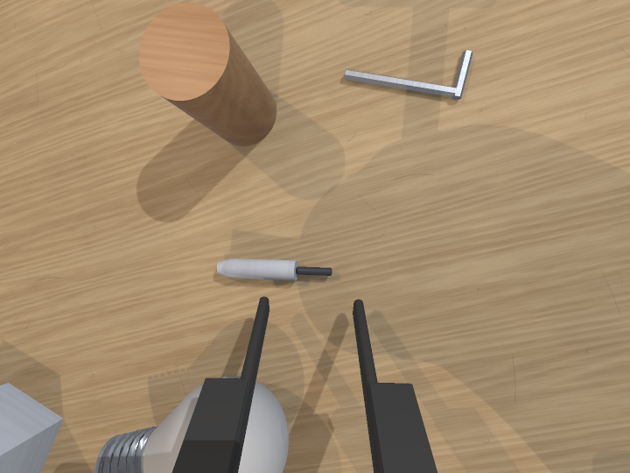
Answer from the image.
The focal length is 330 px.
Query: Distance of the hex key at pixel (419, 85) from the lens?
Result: 15.7 centimeters
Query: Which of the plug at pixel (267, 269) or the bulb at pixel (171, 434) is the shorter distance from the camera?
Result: The bulb
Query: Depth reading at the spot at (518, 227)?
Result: 15.4 centimeters
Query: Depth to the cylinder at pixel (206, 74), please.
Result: 11.6 centimeters
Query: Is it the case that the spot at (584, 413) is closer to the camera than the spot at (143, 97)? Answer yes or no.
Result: Yes
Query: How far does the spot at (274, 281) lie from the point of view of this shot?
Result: 17.3 centimeters
